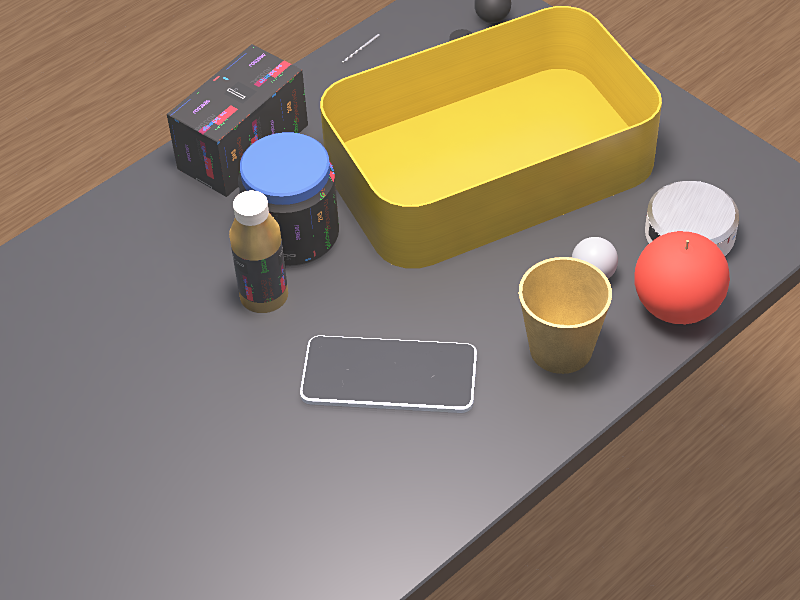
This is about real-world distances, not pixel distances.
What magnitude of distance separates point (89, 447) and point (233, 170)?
1.069 feet

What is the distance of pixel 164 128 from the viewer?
8.929ft

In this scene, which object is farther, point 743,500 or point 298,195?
point 743,500

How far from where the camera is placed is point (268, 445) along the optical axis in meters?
1.370

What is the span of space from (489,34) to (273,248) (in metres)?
0.348

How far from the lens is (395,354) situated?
1419mm

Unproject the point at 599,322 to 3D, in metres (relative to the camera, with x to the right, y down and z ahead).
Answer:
(0.171, 0.019, 1.357)

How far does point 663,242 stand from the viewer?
1.409 m

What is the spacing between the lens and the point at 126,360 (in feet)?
4.709

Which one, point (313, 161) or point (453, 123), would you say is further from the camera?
point (453, 123)

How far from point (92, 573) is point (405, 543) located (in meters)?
0.256

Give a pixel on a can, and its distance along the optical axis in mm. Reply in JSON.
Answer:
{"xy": [693, 213], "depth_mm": 1481}

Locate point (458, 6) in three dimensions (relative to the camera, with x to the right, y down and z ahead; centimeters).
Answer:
(6.4, -32.1, 173.7)

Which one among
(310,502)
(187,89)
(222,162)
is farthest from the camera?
(187,89)

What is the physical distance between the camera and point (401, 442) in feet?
4.488

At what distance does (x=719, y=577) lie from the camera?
2130 millimetres

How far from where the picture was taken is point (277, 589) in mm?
1280

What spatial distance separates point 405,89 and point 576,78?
19.0cm

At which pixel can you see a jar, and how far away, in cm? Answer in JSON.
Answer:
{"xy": [295, 192], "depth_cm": 142.8}
